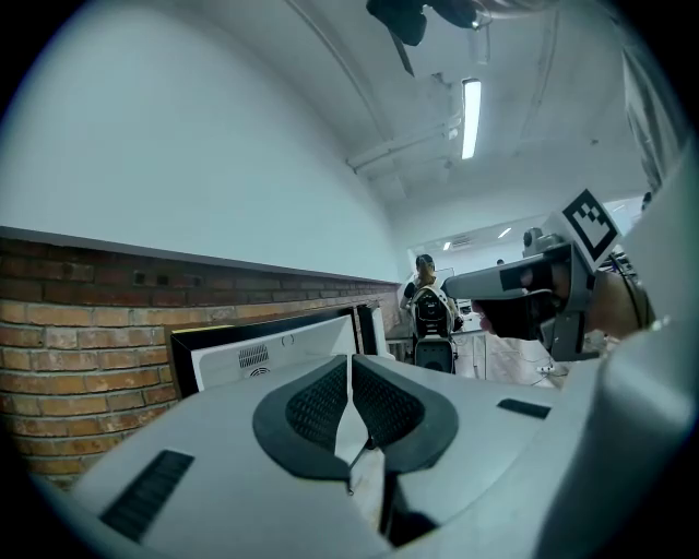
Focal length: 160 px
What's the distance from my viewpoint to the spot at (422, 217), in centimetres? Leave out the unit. 284.8
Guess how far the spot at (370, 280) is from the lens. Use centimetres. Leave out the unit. 158.4
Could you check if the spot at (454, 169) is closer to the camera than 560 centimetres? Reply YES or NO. YES
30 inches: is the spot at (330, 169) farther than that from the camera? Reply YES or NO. YES
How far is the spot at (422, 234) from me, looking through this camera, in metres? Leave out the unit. 2.860
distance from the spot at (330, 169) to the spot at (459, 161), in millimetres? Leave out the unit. 1929
